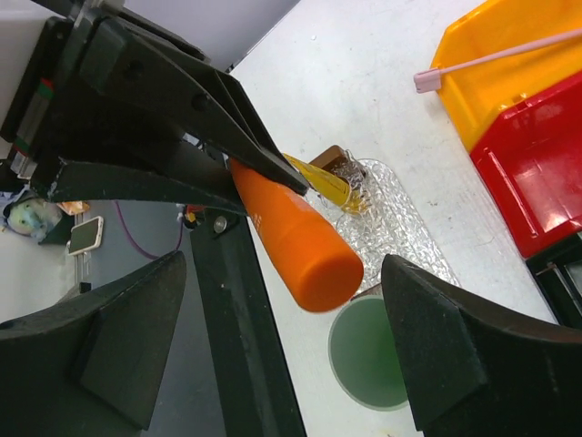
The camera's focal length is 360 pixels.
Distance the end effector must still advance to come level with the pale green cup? Roughly 40 millimeters
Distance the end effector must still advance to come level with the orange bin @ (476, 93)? Roughly 295 millimeters
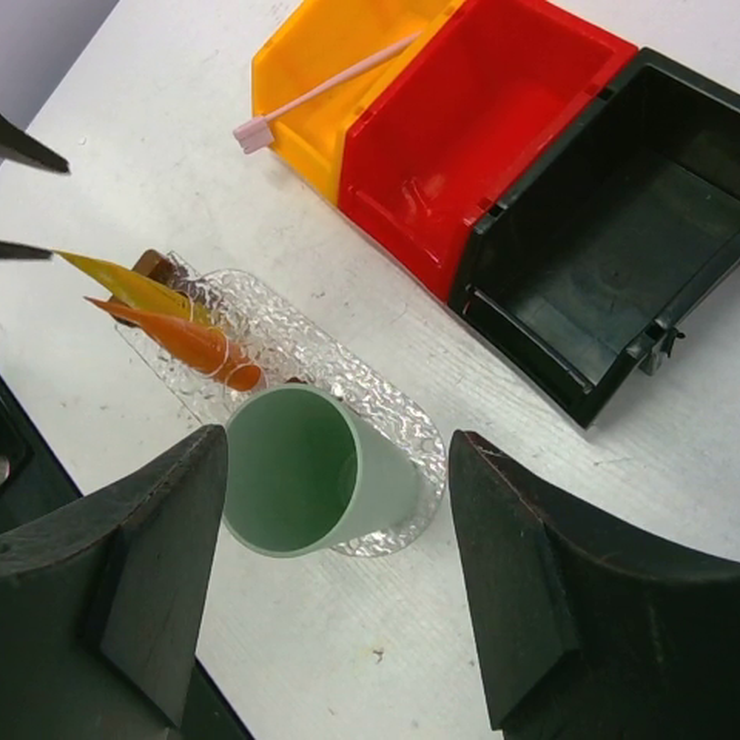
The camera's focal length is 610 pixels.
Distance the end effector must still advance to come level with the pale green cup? Roughly 121 millimeters
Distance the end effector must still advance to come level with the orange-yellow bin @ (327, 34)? Roughly 431 millimeters
